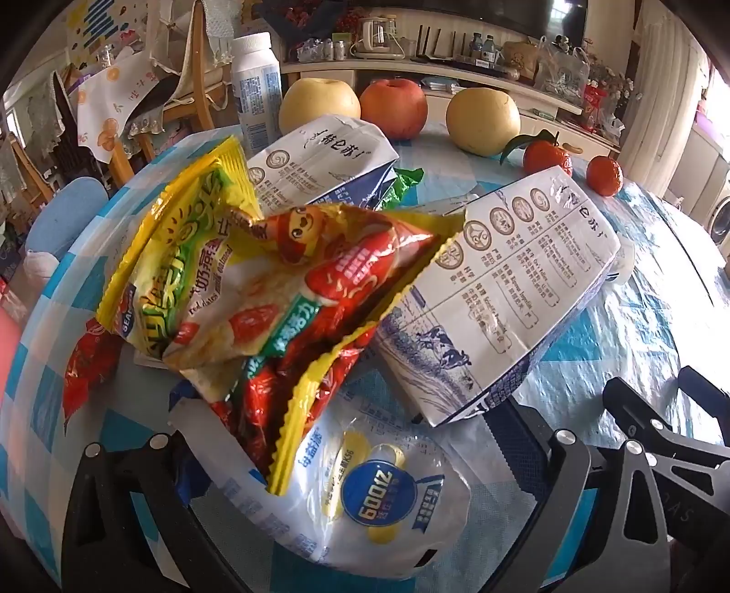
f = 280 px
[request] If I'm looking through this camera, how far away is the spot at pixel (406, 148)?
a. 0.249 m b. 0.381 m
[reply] a
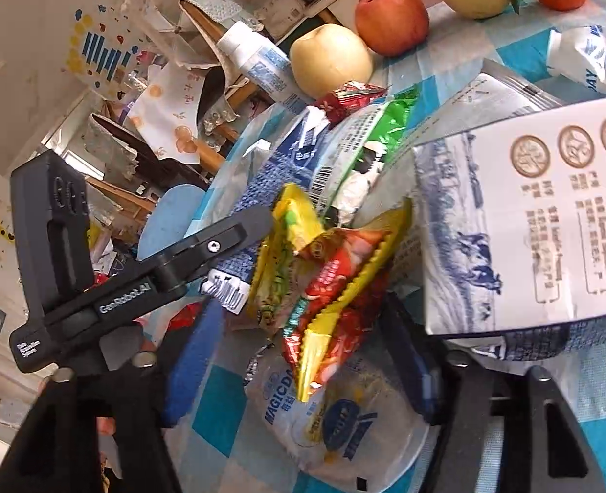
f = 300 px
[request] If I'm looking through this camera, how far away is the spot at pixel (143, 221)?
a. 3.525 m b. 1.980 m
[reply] b
